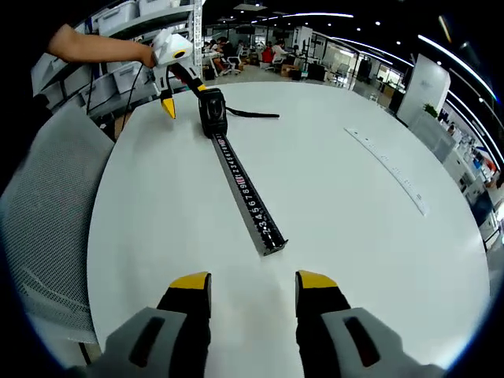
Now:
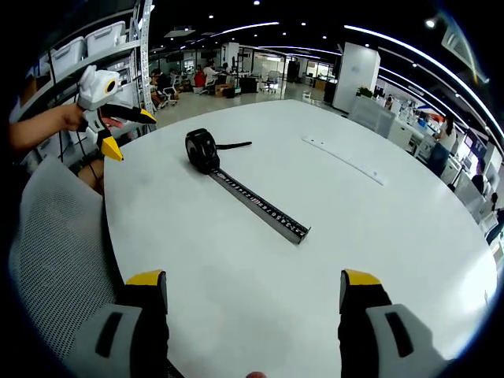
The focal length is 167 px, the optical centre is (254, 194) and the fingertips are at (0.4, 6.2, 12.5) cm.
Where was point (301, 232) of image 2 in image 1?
[275, 241]
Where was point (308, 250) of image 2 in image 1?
[276, 268]
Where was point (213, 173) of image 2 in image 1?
[215, 138]
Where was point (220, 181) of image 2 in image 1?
[217, 148]
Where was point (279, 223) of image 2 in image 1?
[251, 218]
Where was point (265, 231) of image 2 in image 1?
[237, 224]
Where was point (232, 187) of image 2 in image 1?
[225, 156]
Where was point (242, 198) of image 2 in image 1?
[227, 173]
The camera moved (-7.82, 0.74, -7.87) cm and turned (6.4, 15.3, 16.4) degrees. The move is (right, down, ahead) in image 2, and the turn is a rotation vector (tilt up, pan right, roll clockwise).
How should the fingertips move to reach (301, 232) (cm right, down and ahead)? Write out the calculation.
In image 1: (275, 241)
Lens distortion: small
Corrected for the turn = (275, 241) rotated by (-6.4, -15.3, -16.4) degrees = (246, 259)
Shift in x = 246 − 301 = -55 px
Pixels from centre = 246 − 254 = -8 px
Depth = (focal length × move right − pixels from centre × move ahead) ÷ shift = (167 × (-7.82) − (-8) × (-7.87)) ÷ (-55) = (-1305.94 − 62.96) ÷ (-55) = -1368.9 ÷ (-55) = 24.9 cm
Right of the camera ≈ 7.4 cm
Down from the camera ≈ 6.0 cm
From the fingertips = (right, down, depth) − fingertips = (7.4, 6.0, 24.9) − (0.4, 6.2, 12.5) = (7.0, -0.2, 12.4) cm
Between the fingers? no
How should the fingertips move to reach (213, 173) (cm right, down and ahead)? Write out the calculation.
In image 1: (215, 138)
Lens distortion: small
Corrected for the turn = (215, 138) rotated by (-6.4, -15.3, -16.4) degrees = (152, 174)
Shift in x = 152 − 213 = -61 px
Pixels from centre = 152 − 254 = -102 px
Depth = (focal length × move right − pixels from centre × move ahead) ÷ shift = (167 × (-7.82) − (-102) × (-7.87)) ÷ (-61) = (-1305.94 − 802.74) ÷ (-61) = -2108.68 ÷ (-61) = 34.6 cm
Right of the camera ≈ -8.7 cm
Down from the camera ≈ -4.4 cm
From the fingertips = (right, down, depth) − fingertips = (-8.7, -4.4, 34.6) − (0.4, 6.2, 12.5) = (-9.1, -10.6, 22.1) cm
Between the fingers? no
